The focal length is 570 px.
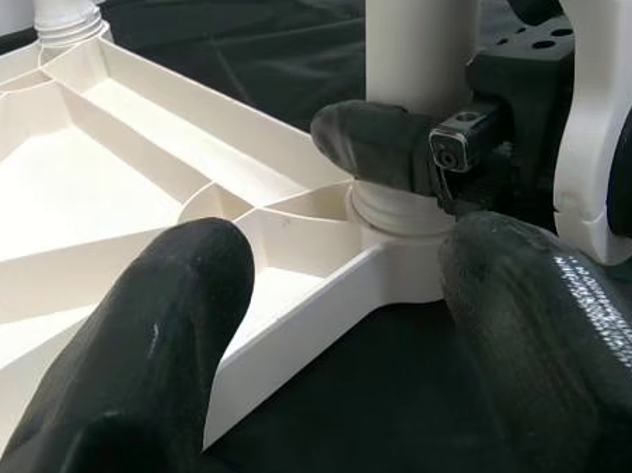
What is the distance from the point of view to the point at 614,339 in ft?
0.205

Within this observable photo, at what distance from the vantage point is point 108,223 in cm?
26.6

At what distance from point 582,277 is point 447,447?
125 mm

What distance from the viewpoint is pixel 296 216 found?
216 millimetres

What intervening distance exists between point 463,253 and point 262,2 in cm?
45.8

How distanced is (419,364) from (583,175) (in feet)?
0.312

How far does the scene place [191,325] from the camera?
2.77 inches

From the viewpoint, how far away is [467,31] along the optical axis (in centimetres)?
16.9

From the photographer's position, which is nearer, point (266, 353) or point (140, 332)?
point (140, 332)

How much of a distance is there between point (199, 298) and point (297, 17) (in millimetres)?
423

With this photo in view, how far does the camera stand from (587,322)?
65 mm

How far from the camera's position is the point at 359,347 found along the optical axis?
21.0 cm

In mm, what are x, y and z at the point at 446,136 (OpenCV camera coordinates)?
(32, -25, 141)

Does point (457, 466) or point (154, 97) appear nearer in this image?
point (457, 466)

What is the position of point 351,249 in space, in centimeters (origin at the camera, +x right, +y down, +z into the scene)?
(1.3, 0.5, 21.4)

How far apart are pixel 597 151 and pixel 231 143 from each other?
202mm

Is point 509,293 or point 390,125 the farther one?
point 390,125

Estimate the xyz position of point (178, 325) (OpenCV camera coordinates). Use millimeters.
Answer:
(-16, 10, 67)

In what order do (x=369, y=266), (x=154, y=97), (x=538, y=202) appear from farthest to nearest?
(x=154, y=97) → (x=369, y=266) → (x=538, y=202)

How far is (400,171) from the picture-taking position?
0.174 metres

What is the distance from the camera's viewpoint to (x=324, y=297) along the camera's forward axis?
0.616 ft

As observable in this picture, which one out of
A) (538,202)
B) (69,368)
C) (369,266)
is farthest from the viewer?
(369,266)

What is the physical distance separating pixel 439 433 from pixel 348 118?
0.105 metres
